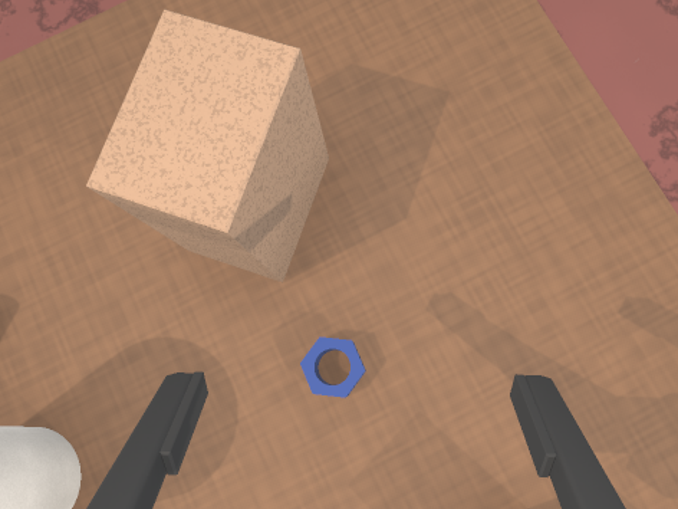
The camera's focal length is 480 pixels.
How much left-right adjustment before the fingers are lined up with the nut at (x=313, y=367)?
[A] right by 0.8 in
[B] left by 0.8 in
B
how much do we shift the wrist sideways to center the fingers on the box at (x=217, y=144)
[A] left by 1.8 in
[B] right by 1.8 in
A
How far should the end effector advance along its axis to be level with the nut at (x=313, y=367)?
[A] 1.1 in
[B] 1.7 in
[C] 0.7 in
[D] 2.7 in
D
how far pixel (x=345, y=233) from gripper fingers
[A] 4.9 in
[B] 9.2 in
A
